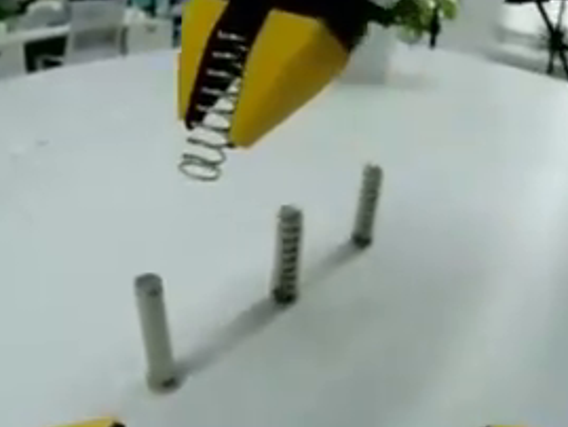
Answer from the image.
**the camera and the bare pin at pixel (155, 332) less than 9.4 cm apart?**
No.

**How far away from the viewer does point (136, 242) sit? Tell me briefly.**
About 30.9 cm from the camera.

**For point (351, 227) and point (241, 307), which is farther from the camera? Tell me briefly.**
Probably point (351, 227).

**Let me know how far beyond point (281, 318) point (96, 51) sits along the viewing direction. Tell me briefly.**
By about 241.3 cm.

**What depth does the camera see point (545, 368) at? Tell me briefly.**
Estimated at 20.9 cm.

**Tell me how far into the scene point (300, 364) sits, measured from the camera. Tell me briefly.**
Roughly 21.5 cm from the viewpoint.

